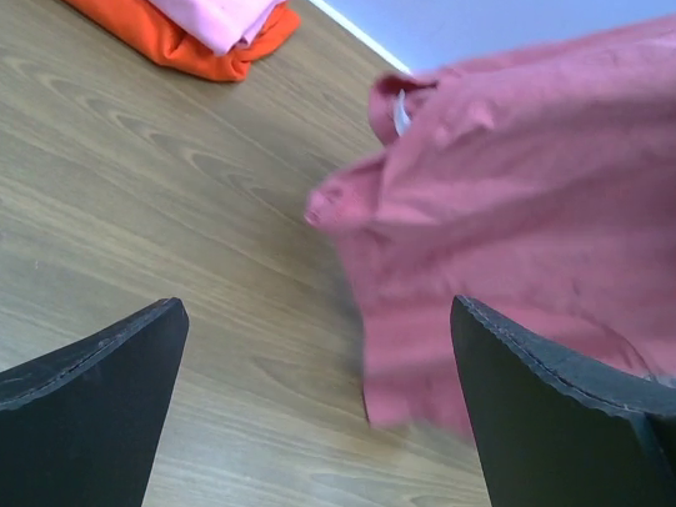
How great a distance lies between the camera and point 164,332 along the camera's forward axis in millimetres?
133

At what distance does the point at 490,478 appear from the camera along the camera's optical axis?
0.385 feet

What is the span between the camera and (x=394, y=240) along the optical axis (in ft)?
1.091

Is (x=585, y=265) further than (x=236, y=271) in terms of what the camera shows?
No

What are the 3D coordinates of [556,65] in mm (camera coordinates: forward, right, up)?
(264, 119, 102)

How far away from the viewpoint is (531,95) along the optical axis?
10.33 inches

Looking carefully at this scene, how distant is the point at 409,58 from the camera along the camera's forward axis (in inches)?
26.32

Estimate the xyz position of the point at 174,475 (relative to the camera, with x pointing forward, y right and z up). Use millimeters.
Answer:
(299, -101, -137)

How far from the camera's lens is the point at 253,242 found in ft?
1.322

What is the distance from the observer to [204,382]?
333mm

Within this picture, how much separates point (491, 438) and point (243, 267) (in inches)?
11.62

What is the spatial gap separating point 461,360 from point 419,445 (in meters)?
0.309

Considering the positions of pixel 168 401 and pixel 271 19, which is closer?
pixel 168 401

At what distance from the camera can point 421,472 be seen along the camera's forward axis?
1.343 ft

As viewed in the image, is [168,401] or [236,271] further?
[236,271]

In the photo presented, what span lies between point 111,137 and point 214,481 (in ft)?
0.842

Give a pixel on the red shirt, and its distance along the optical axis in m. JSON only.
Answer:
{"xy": [559, 187], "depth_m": 0.284}

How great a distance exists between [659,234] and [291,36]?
42.5cm
